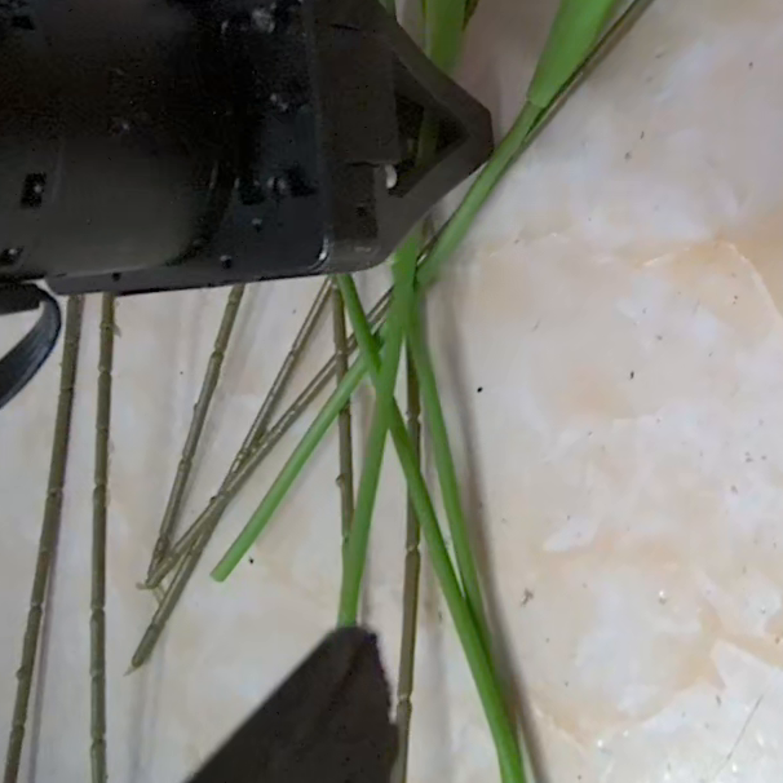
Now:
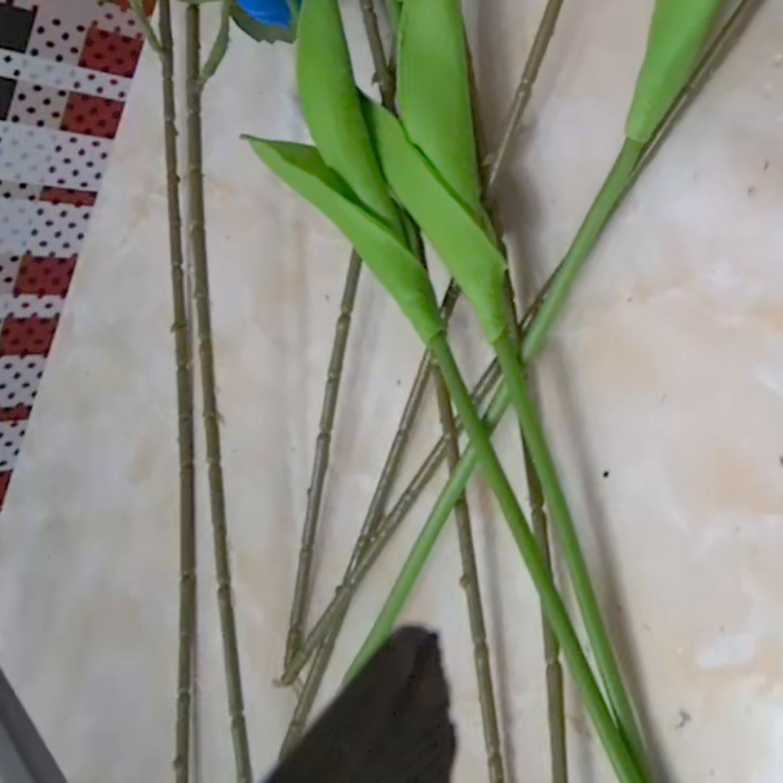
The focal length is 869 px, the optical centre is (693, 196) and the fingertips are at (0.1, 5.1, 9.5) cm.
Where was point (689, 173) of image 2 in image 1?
[577, 139]
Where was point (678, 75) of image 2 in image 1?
[577, 54]
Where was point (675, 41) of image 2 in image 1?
[577, 25]
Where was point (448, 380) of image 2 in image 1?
[347, 303]
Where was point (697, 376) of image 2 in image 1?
[567, 306]
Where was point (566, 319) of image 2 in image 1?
[458, 256]
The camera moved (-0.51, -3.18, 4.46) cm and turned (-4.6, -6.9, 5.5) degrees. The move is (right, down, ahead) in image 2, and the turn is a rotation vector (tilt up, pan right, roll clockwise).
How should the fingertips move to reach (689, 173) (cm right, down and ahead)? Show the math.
Same point in image 1: (577, 139)
Lens distortion: small
Corrected for the turn = (577, 139) rotated by (4.6, 6.9, -5.5) degrees = (673, 76)
Parallax in y = 76 - 173 = -97 px
Pixels from centre = 76 - 196 = -120 px
Depth = (focal length * move down - pixels from centre * move ahead) / parallax = (869 * (-3.18) - (-120) * 4.46) / (-97) = (-2763.42 - (-535.2)) / (-97) = -2228.22 / (-97) = 23.0 cm
Right of the camera = (x - centre x) * depth / focal length = (689 - 693) * 23.0 / 869 = -0.1 cm
Down from the camera = (y - centre y) * depth / focal length = (173 - 196) * 23.0 / 869 = -0.6 cm
Offset = (right, down, depth) - fingertips = (-0.1, -0.6, 23.0) - (0.1, 5.1, 9.5) = (-0.2, -5.7, 13.5) cm
Would closing now pinch that exact spot? no
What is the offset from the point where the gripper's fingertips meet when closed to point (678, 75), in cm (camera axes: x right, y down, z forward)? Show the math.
Same point in image 1: (577, 54)
Lens distortion: small
Corrected for the turn = (577, 54) rotated by (4.6, 6.9, -5.5) degrees = (665, -10)
Parallax in y = -10 - 75 = -85 px
Pixels from centre = -10 - 196 = -206 px
Depth = (focal length * move down - pixels from centre * move ahead) / parallax = (869 * (-3.18) - (-206) * 4.46) / (-85) = (-2763.42 - (-918.76)) / (-85) = -1844.66 / (-85) = 21.7 cm
Right of the camera: about -0.4 cm
Down from the camera: about -2.8 cm
Offset = (right, down, depth) - fingertips = (-0.4, -2.8, 21.7) - (0.1, 5.1, 9.5) = (-0.5, -7.9, 12.2) cm
Would closing now pinch that exact spot? no
